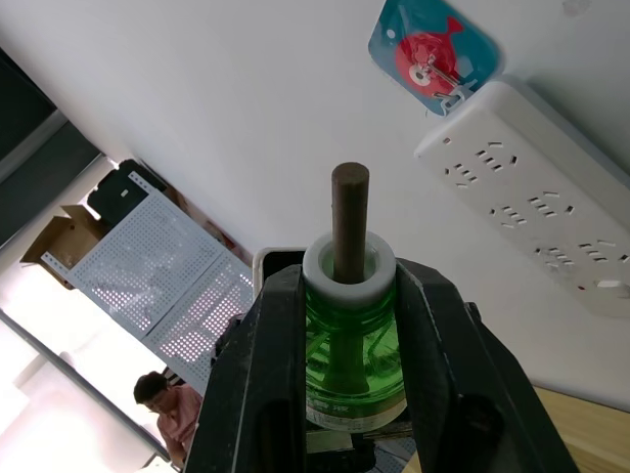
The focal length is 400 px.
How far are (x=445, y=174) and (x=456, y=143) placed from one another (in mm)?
34

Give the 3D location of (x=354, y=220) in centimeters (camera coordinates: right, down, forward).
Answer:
(0.8, -0.3, 8.4)

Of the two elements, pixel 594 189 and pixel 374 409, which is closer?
pixel 374 409

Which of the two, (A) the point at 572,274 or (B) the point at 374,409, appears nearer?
(B) the point at 374,409

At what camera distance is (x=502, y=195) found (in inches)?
9.68

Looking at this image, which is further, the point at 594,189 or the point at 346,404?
the point at 594,189

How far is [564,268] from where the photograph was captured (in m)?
0.268

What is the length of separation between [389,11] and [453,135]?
78 mm

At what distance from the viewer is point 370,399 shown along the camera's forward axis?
3.98 inches

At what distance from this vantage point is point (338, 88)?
32.4cm

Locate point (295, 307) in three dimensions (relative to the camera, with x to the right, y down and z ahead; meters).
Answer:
(-0.004, 0.013, 0.075)

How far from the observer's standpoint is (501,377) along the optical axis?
0.063 m

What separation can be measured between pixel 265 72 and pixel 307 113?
56 mm

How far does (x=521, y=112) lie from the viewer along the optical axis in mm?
199

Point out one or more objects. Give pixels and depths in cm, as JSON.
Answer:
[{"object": "green liquid bottle", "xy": [346, 332], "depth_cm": 9.3}]

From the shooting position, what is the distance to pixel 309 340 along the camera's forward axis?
9.4 cm

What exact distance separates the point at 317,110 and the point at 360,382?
12.36 inches

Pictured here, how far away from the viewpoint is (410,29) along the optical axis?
218 millimetres
